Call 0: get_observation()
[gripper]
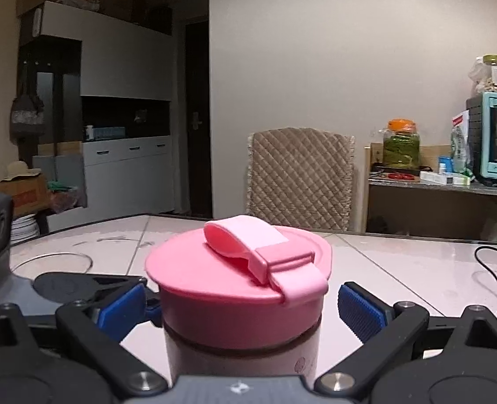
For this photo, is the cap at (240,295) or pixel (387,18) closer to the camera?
cap at (240,295)

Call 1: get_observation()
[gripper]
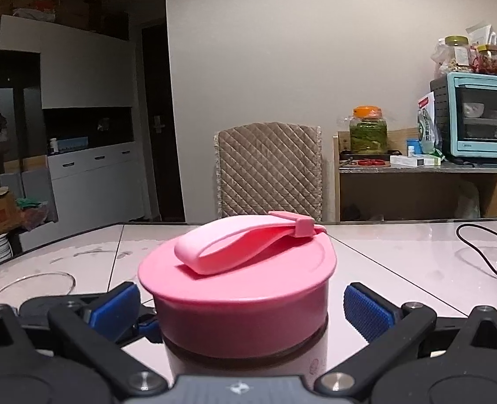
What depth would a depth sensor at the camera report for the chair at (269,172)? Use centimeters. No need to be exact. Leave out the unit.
131

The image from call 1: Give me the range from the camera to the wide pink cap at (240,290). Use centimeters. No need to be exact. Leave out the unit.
12

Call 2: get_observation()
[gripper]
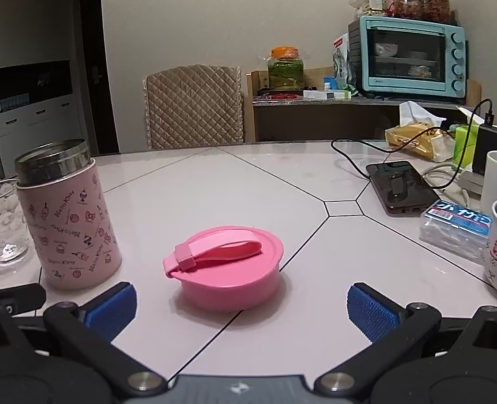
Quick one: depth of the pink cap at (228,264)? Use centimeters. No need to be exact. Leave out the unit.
26

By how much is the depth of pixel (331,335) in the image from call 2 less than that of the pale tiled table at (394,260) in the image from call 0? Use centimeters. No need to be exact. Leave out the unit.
28

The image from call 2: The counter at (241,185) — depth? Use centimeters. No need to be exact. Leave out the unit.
51

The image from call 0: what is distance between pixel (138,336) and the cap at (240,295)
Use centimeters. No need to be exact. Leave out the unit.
25

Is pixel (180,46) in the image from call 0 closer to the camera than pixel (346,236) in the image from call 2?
no

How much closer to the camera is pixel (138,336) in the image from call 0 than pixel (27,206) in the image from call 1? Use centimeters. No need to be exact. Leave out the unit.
169

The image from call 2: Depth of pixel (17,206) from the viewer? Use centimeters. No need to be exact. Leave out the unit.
32

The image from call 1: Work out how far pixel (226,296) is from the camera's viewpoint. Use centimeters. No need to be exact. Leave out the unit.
11

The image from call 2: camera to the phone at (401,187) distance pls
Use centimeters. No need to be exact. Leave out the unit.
43

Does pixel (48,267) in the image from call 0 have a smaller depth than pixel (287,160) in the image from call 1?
yes

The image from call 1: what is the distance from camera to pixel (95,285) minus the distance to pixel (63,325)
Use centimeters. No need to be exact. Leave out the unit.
37

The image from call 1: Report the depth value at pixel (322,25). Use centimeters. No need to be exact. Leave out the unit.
125

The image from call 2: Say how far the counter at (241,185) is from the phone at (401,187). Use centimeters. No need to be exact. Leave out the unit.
24

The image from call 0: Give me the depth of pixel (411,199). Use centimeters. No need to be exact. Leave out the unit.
119

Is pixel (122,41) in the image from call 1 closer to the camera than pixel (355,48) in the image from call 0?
no

